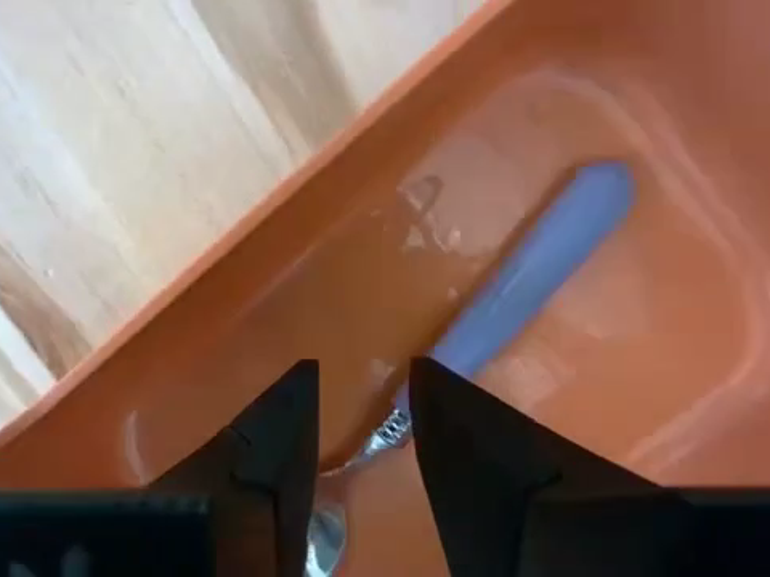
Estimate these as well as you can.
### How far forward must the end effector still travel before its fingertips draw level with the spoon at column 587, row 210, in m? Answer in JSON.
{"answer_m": 0.035}

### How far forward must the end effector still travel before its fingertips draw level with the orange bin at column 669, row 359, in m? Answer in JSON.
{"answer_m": 0.031}

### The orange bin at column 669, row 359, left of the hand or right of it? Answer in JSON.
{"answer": "right"}

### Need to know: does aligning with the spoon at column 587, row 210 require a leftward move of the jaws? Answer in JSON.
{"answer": false}

